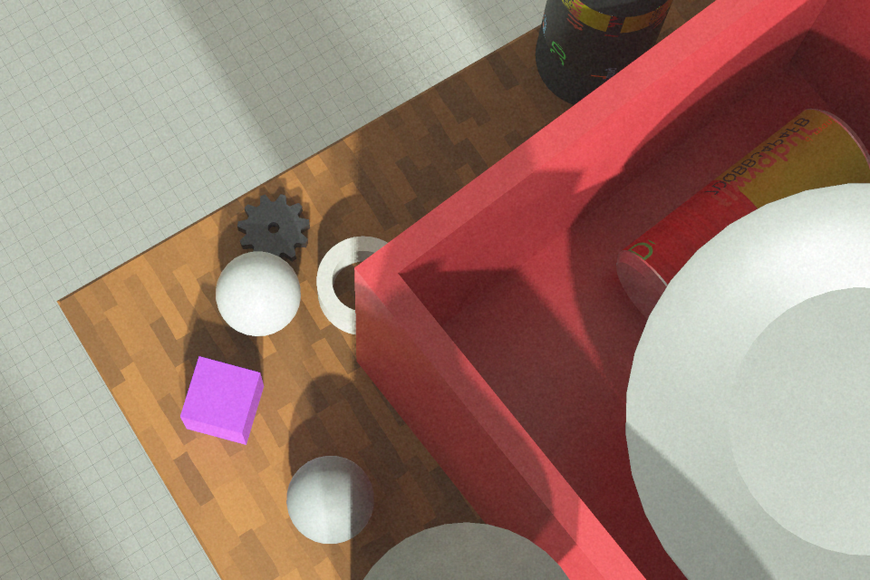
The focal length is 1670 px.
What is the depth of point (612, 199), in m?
0.884
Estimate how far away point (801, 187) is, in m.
0.834
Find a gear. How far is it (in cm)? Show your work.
Location: (278, 219)
Opposite edges: (267, 252), (282, 195)
Size in the image = sqrt((282 - 267)**2 + (252 - 195)**2) = 59 px
True size ~ 3.1 cm
Depth = focal length * true size / size in the image = 1670 * 3.1 / 59 = 87.7 cm
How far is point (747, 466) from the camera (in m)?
0.724
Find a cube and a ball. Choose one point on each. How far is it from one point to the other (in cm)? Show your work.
Cube: pixel (222, 400), depth ~ 81.8 cm
Ball: pixel (257, 294), depth ~ 82.2 cm
Difference in the image plane ~ 5.5 cm
Depth difference = 82.2 - 81.8 = 0.4 cm
Total distance = sqrt(difference in the image plane**2 + depth difference**2) = sqrt(5.5**2 + 0.4**2) = 5.5 cm
